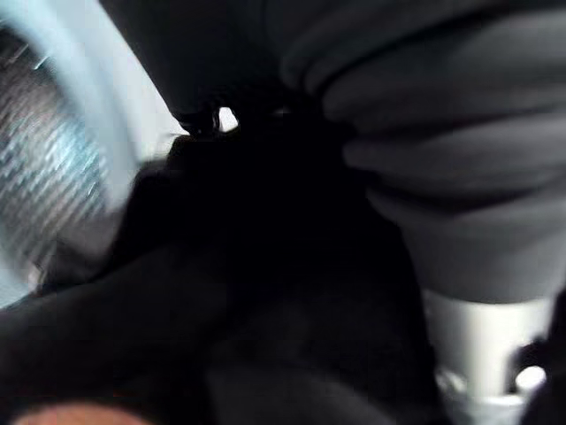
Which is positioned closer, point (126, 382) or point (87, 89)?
point (126, 382)

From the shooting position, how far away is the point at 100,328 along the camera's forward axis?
0.317ft

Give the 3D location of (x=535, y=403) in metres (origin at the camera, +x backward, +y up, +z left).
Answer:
(-0.087, -0.055, -0.078)

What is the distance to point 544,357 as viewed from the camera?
0.067 meters

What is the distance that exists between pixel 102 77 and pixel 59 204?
6.74 inches

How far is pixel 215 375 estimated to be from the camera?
8.3 centimetres

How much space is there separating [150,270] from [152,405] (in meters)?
0.046

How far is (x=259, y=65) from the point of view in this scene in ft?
0.279

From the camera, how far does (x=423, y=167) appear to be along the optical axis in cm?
4.6

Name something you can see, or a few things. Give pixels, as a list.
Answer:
- black garment (264,266)

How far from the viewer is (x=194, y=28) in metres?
0.080

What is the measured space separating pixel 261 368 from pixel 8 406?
0.079 metres

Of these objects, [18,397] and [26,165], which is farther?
[26,165]

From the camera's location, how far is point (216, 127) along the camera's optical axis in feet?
0.395

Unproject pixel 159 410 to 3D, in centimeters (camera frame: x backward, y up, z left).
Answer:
(-9.2, -6.0, 4.3)

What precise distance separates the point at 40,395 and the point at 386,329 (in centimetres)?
11.0

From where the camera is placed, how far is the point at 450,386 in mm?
75

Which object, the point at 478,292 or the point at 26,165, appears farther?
the point at 26,165
